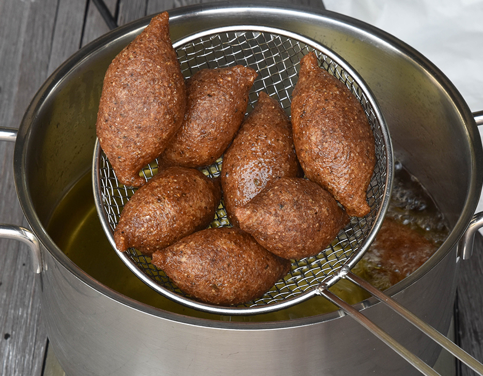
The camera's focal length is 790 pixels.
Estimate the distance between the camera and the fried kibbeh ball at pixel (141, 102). About 43.6 cm
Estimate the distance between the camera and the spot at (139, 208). About 44.0 cm
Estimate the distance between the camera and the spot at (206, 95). About 46.4 cm
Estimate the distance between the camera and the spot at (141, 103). About 43.6 cm
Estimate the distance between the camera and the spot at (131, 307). About 38.9 cm
